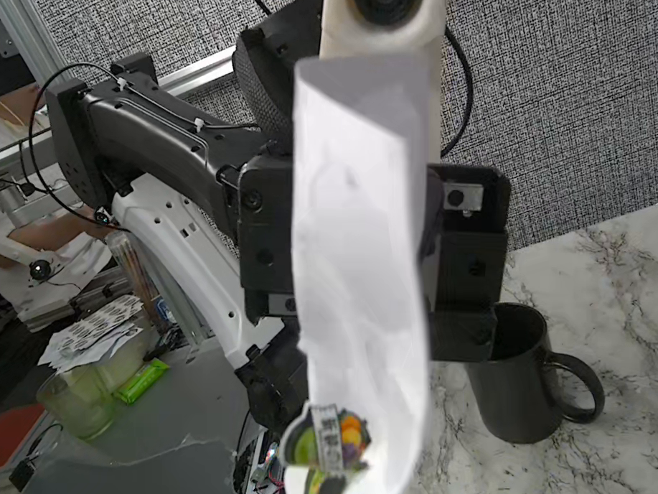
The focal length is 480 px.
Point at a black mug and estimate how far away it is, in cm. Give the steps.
Pixel: (520, 407)
Edge pixels: (482, 420), (556, 352)
Size in pixels = √((556 - 482)² + (420 - 352)²) = 100 px
True size ≈ 9.8 cm
Distance = focal length · true size / size in pixels = 480 · 9.8 / 100 = 47.0 cm
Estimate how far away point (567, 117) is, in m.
0.749
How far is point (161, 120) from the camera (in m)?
0.386
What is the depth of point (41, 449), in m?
0.789
